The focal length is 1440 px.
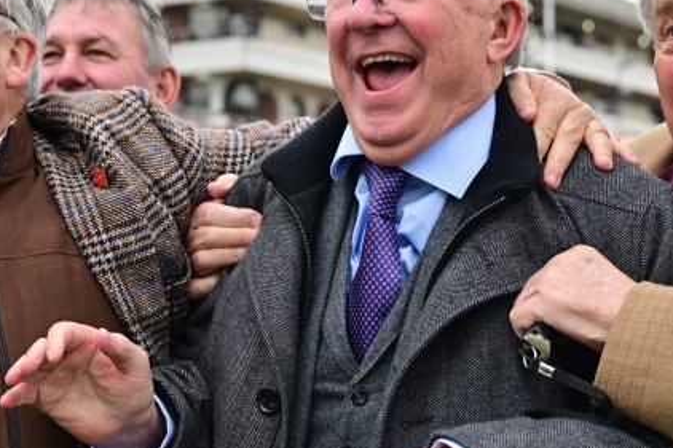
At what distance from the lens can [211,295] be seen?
2942 millimetres

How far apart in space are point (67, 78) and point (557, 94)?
9.11 feet

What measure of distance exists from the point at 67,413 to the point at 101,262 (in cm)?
49

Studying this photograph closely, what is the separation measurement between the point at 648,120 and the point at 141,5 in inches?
2493

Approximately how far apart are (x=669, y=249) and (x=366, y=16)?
2.36 ft

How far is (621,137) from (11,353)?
139cm

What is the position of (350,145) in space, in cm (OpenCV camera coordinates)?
(3, -15, 283)

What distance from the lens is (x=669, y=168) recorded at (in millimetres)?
3116

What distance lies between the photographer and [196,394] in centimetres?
268

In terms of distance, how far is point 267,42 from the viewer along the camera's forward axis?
49622 mm

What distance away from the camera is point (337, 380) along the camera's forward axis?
2579mm

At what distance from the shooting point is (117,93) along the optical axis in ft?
10.8

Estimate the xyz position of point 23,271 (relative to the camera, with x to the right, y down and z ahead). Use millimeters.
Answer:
(-604, 93, 2815)

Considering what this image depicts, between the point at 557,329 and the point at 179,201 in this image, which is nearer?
the point at 557,329

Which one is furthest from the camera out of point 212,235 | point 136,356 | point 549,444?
point 212,235

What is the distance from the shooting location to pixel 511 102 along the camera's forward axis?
282 cm

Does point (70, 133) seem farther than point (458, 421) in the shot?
Yes

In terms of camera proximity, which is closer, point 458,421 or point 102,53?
point 458,421

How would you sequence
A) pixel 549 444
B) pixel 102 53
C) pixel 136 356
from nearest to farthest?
pixel 549 444 → pixel 136 356 → pixel 102 53

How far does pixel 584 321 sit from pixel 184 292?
1.09 metres

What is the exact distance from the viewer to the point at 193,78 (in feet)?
165

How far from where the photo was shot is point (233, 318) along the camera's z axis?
8.89 ft

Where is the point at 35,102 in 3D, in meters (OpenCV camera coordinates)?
(-0.67, -0.27, 3.25)
